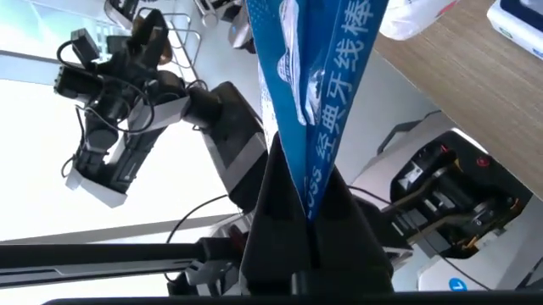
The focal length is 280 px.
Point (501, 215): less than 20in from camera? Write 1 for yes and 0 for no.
0
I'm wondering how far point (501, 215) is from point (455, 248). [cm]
16.3cm
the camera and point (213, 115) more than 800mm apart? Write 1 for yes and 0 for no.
0
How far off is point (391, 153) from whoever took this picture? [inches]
40.2in
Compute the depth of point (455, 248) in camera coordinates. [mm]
838mm
